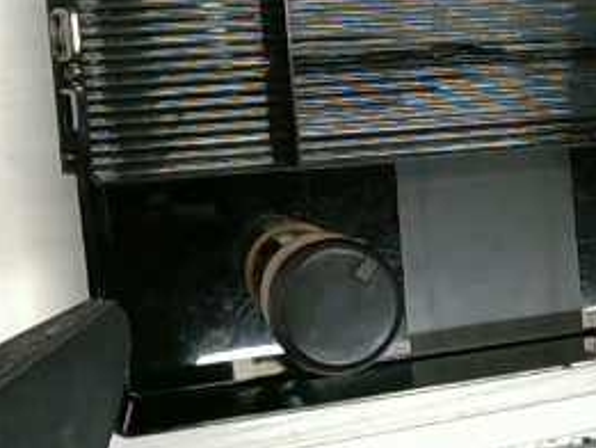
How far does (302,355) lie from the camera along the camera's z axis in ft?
0.881

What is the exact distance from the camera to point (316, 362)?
0.269 meters

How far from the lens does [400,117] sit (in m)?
0.370

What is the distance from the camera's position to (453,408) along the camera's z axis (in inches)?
15.43

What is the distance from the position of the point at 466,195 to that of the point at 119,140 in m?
0.144

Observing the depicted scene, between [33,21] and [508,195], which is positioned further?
[508,195]

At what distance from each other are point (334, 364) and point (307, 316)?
1.7 centimetres

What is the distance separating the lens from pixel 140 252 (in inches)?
14.36

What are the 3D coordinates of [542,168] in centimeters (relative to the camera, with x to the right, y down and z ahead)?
(10.7, -2.5, 38.5)

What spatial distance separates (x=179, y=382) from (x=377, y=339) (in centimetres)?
12.5

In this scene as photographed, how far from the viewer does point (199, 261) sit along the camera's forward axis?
368 mm

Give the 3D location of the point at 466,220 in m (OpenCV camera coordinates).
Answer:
(0.073, -0.001, 0.381)

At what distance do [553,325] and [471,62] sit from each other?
0.121m

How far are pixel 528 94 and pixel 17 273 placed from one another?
0.220m

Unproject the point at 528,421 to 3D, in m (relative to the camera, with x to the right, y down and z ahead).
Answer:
(0.105, 0.090, 0.400)

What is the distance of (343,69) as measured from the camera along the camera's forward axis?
36.5cm

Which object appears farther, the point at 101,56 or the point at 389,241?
the point at 389,241

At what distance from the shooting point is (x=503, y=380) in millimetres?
392

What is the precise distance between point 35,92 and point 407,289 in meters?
0.168

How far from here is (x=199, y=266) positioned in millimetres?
368
